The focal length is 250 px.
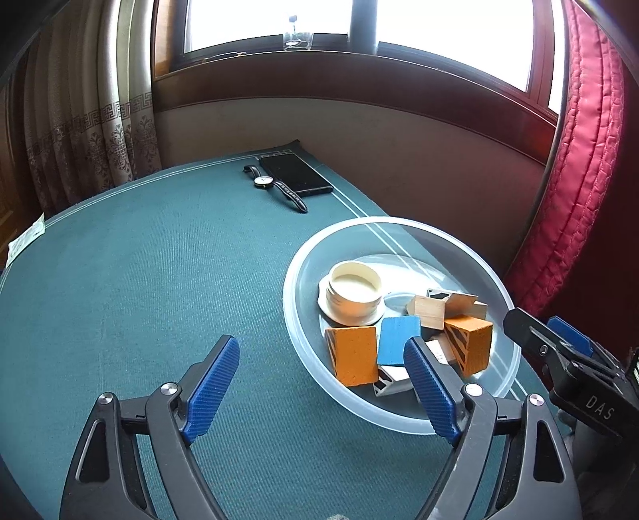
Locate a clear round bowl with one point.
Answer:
(303, 255)

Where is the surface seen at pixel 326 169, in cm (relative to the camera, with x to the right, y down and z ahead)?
(1.3, -18.8, 42.9)

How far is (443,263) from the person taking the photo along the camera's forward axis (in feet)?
0.886

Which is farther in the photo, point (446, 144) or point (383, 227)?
point (446, 144)

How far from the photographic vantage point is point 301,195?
34.5 centimetres

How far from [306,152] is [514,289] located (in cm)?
55.5

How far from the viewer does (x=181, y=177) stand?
38.2 centimetres

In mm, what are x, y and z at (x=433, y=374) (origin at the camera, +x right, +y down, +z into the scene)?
(44, 40, 81)

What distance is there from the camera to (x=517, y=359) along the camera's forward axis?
0.147 metres

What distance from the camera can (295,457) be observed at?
12.8 centimetres

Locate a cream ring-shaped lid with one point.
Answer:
[354,286]

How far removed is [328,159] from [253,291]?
0.411 metres

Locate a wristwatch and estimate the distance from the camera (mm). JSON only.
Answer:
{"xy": [264, 181], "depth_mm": 361}

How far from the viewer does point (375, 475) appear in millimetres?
120

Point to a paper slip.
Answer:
(24, 240)

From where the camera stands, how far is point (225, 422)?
0.139m

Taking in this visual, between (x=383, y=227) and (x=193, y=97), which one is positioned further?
(x=193, y=97)

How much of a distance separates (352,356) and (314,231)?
0.176 metres

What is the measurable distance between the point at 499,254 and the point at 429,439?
2.024 feet

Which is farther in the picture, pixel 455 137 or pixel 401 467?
pixel 455 137

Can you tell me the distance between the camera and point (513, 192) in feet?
1.431

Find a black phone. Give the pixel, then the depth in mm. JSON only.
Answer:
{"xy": [295, 174], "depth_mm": 385}

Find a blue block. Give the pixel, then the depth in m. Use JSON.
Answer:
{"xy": [397, 340], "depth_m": 0.160}
